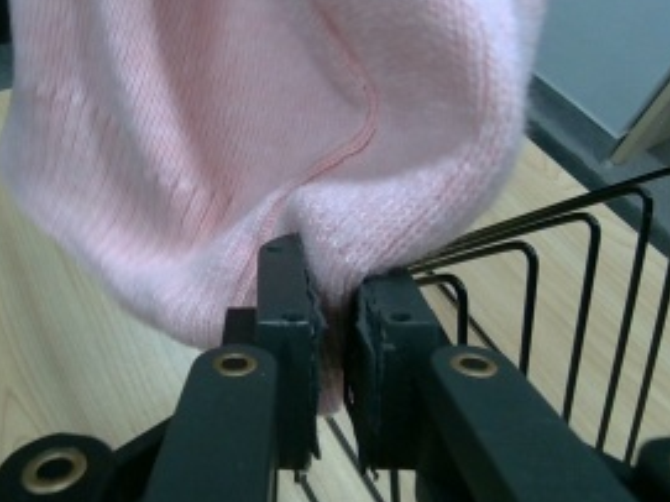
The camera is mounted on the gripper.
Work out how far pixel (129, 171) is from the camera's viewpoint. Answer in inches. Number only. 5.7
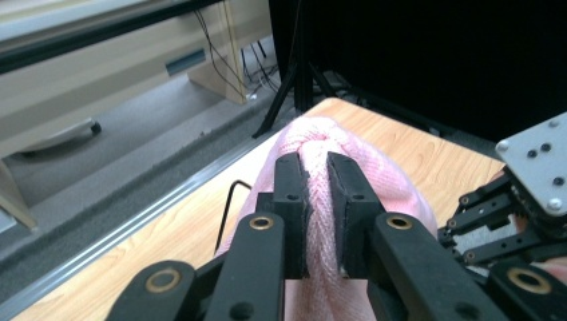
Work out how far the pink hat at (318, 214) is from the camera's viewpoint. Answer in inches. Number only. 3.5
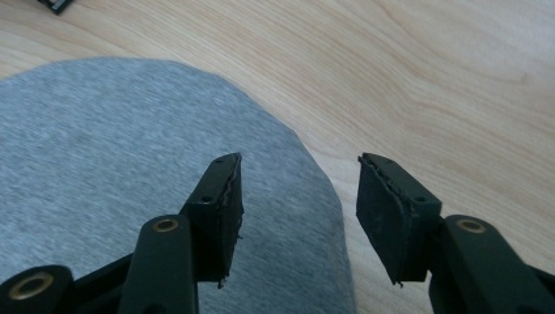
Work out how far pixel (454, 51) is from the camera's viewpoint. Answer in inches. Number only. 6.2
